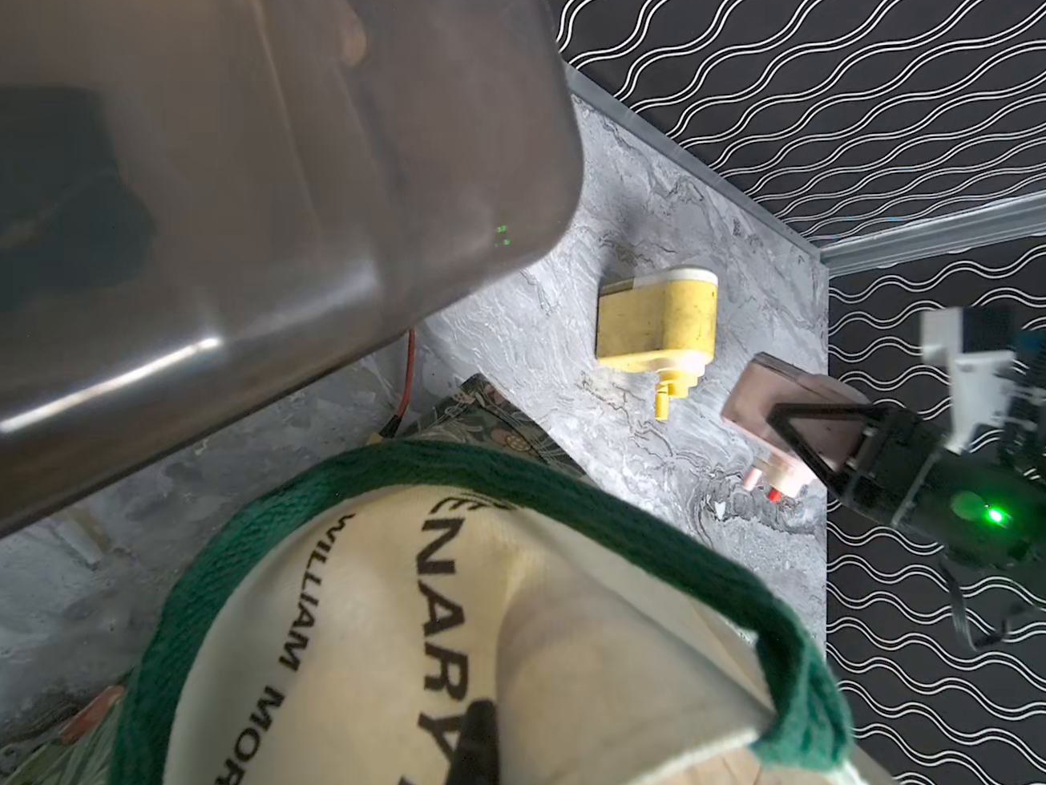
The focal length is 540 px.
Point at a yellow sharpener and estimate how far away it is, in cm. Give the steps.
Position in the image: (656, 330)
Opposite edges: (597, 339), (714, 345)
Apparent size = √((714 − 597)² + (345 − 339)²) = 117 px
Actual size ≈ 8.7 cm
Distance = focal length × actual size / apparent size = 540 × 8.7 / 117 = 40.2 cm
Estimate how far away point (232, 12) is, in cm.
6.9
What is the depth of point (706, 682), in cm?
8.4
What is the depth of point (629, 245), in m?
0.459
